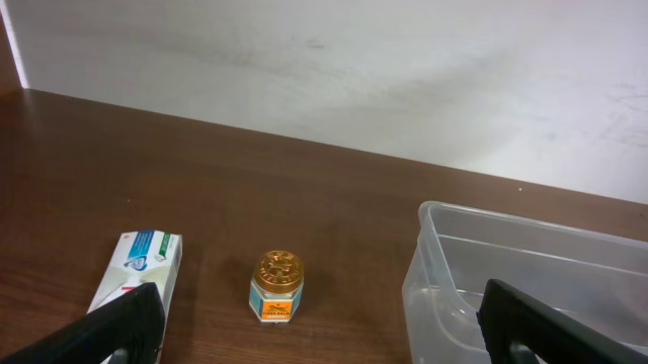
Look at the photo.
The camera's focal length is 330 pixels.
Question: Give me the depth of pixel (365, 138). Report lengths in centimetres. No need to be exact.
Answer: 62

Question: I want to know how far pixel (383, 85) is from the camera. Report lengths in centimetres. No need to be exact.
Answer: 57

Question: Which is more close to camera, pixel (531, 73) or pixel (31, 312)?
Answer: pixel (31, 312)

Question: Not the pixel distance, the real one: how far is pixel (383, 85) from pixel (365, 138), in centimetres? No need to be exact.
Answer: 10

